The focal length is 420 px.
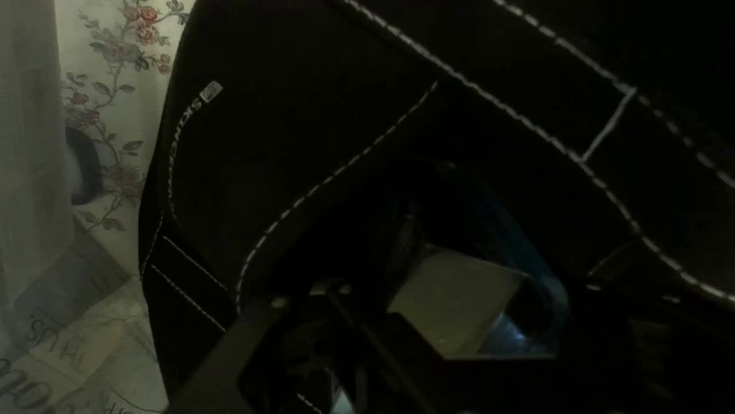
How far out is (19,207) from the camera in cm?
18.9

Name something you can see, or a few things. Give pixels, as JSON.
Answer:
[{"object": "probable grey box", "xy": [458, 302]}]

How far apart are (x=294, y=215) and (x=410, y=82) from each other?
0.059m

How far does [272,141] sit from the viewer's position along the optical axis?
0.159 meters

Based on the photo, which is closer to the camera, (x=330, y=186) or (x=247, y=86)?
(x=330, y=186)

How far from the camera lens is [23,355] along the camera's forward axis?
25.5 centimetres

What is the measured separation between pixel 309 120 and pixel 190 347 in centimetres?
21.5

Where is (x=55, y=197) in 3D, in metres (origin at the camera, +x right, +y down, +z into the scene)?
(-0.162, -0.006, 0.217)

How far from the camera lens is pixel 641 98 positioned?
0.099 m

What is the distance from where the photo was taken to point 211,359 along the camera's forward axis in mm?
93

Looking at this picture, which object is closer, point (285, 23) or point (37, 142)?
point (285, 23)

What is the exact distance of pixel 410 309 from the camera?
150 millimetres

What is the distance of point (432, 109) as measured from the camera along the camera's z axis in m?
0.134

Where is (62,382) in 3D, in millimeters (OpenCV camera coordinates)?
(-200, 112, 275)

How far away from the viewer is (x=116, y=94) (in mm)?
301

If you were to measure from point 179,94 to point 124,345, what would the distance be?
26.4cm

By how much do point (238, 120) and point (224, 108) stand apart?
0.035ft

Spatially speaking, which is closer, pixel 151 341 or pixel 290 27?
pixel 290 27
